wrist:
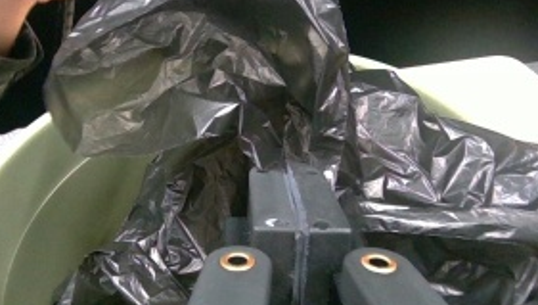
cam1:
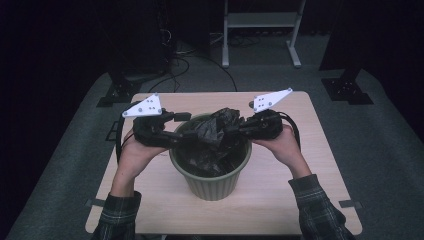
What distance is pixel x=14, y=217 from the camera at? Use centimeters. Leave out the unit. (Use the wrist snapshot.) 17.6
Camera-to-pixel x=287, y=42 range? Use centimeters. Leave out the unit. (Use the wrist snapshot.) 14.6
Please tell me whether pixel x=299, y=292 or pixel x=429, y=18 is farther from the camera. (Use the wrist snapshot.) pixel x=429, y=18
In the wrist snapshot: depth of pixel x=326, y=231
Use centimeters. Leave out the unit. 8.3
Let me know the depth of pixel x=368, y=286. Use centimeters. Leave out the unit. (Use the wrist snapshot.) 6.8
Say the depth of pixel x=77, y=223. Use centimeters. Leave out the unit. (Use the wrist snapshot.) 21.5
